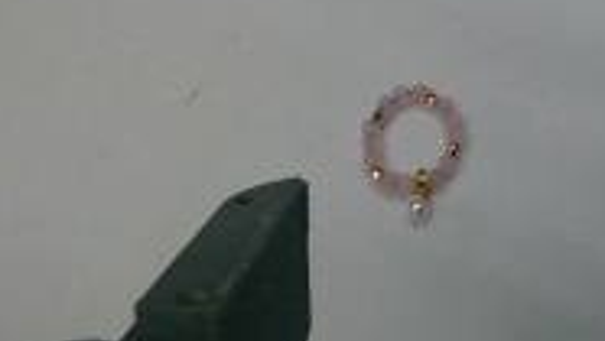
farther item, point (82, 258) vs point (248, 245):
point (82, 258)
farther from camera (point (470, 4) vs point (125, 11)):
point (125, 11)
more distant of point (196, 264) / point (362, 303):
point (362, 303)
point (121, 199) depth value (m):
0.194
